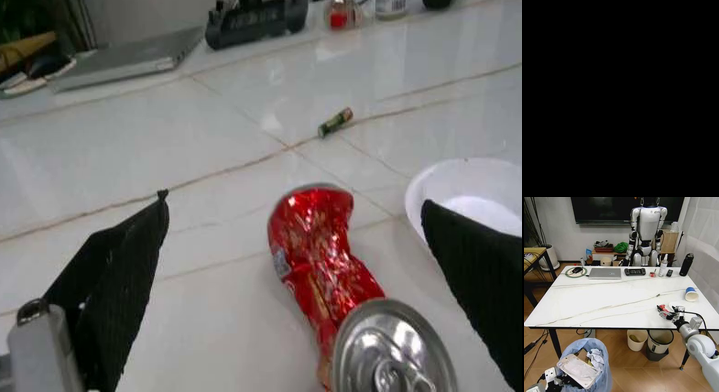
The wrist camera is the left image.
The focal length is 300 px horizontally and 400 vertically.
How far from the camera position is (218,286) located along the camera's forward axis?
0.22 meters

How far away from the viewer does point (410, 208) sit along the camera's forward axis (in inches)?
8.24

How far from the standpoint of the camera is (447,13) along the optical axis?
1.573ft

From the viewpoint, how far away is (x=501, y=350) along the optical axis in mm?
85

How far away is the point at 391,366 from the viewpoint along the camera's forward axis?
0.13 metres

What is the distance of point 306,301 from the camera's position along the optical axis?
0.575 ft

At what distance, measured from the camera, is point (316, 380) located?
0.524 feet

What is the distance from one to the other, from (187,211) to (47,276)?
0.428ft

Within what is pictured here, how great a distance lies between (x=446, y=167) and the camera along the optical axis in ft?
0.77

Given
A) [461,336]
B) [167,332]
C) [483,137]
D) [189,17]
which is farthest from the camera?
[189,17]

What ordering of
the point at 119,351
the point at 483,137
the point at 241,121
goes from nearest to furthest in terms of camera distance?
the point at 119,351, the point at 483,137, the point at 241,121

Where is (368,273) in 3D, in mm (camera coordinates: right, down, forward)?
(62, 33, 168)

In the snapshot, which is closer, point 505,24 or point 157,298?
point 157,298

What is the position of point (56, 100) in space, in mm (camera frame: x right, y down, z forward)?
(-425, -149, 617)

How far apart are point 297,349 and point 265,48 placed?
18.23 inches

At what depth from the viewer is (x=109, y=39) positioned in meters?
2.59

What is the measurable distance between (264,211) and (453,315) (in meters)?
0.15

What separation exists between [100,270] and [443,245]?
0.12 m

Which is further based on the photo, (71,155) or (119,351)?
(71,155)

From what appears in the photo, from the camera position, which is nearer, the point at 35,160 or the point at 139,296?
the point at 139,296

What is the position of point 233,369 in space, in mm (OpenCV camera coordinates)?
(-16, 77, 174)

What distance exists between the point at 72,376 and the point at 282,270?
139mm

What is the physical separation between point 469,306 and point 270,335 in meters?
0.11
